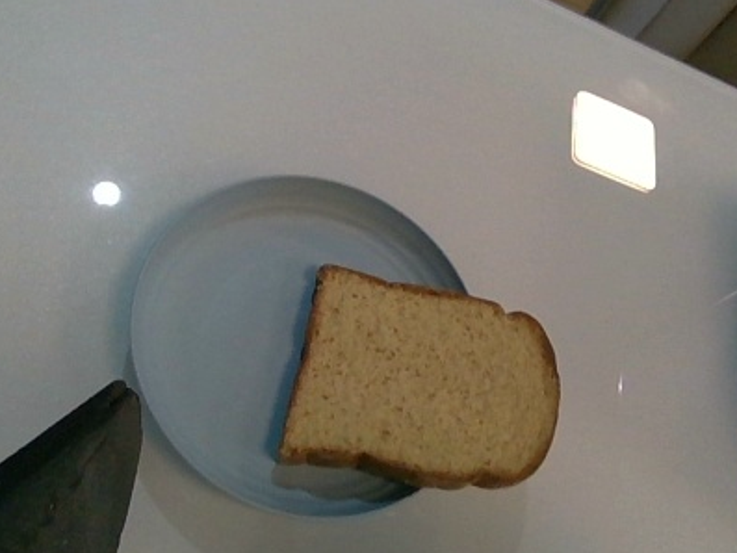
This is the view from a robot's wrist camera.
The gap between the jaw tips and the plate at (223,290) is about 321 millimetres.
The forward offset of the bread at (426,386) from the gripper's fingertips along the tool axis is 224 millimetres.
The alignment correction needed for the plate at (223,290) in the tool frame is 91 millimetres left and 151 millimetres down.
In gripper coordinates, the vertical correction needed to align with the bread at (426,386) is 183 millimetres down.
